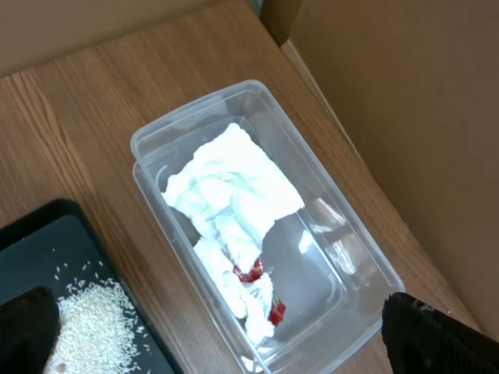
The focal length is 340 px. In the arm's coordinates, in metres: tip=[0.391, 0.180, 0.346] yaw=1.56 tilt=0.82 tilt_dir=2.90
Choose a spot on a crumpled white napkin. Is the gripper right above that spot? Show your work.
Crumpled white napkin: at (226, 184)
Going straight down, the gripper lands at: (153, 304)
Offset right in the image ≈ 0.081 m
Offset up in the image ≈ 0.149 m
Image right, in the arm's axes = (cos(yaw), sin(yaw)) = (cos(1.56), sin(1.56)) = (0.011, 1.000)
Image up, in the arm's axes = (-sin(yaw), cos(yaw)) = (-1.000, 0.011)
Move = offset right × image right + offset up × image up = 0.081 × (0.011, 1.000) + 0.149 × (-1.000, 0.011) = (-0.148, 0.083) m
Target = tip + move = (0.391, 0.180) + (-0.148, 0.083) = (0.243, 0.263) m
Distance to move = √((-0.148)² + 0.083²) = 0.170 m
Lined up (within 0.02 m)? 0.170 ≥ 0.02, so no
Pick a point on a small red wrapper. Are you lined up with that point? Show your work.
Small red wrapper: at (277, 312)
Going straight down, the gripper lands at: (153, 304)
Offset right in the image ≈ 0.146 m
Offset up in the image ≈ -0.008 m
Image right, in the arm's axes = (cos(yaw), sin(yaw)) = (cos(1.56), sin(1.56)) = (0.011, 1.000)
Image up, in the arm's axes = (-sin(yaw), cos(yaw)) = (-1.000, 0.011)
Move = offset right × image right + offset up × image up = 0.146 × (0.011, 1.000) + (-0.008) × (-1.000, 0.011) = (0.010, 0.146) m
Target = tip + move = (0.391, 0.180) + (0.010, 0.146) = (0.401, 0.326) m
Distance to move = √(0.010² + 0.146²) = 0.146 m
Lined up (within 0.02 m)? 0.146 ≥ 0.02, so no
